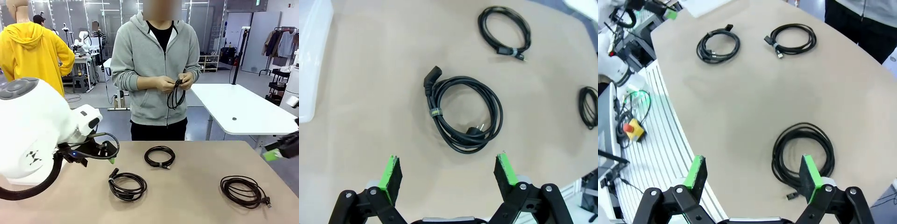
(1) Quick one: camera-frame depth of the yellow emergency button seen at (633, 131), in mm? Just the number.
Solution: 623
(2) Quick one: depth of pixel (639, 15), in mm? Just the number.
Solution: 1486
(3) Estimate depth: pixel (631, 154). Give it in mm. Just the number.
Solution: 658
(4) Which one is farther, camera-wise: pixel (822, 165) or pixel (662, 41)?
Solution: pixel (662, 41)
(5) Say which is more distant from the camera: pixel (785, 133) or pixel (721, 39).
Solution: pixel (721, 39)
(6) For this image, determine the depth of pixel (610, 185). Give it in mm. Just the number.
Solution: 581
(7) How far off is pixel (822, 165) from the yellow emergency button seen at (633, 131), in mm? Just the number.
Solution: 733
